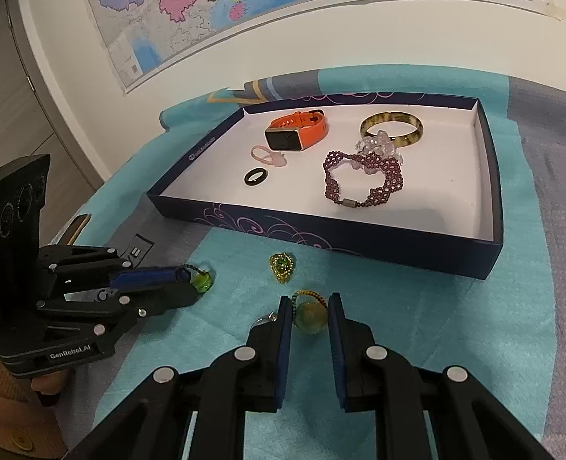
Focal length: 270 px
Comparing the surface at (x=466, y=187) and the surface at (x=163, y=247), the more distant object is the surface at (x=163, y=247).
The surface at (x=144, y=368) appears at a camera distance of 14.5 cm.
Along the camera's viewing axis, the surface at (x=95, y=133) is 95.3 cm out.
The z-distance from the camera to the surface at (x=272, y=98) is 38.8 cm.
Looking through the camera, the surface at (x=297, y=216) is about 14.9 cm away.
